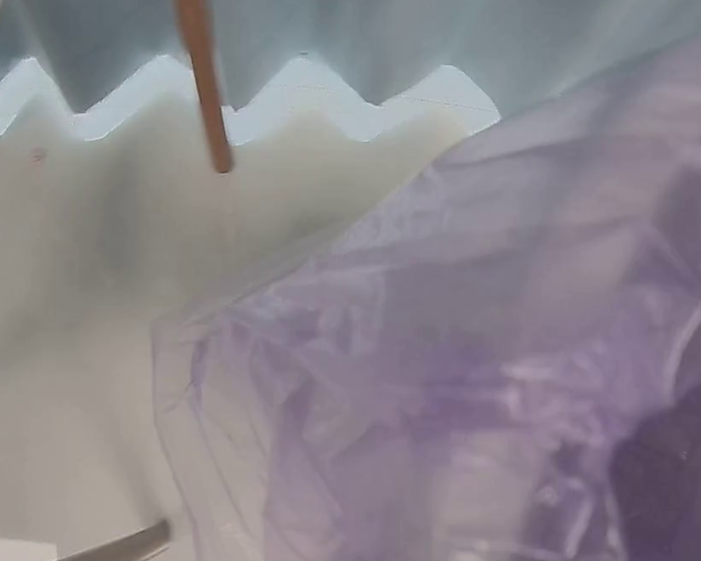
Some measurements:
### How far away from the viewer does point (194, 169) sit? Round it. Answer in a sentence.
The z-distance from the camera to point (194, 169) is 51 cm.

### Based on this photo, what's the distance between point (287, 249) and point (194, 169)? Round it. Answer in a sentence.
A straight line from point (287, 249) to point (194, 169) would be 15 cm long.

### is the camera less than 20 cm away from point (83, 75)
nope

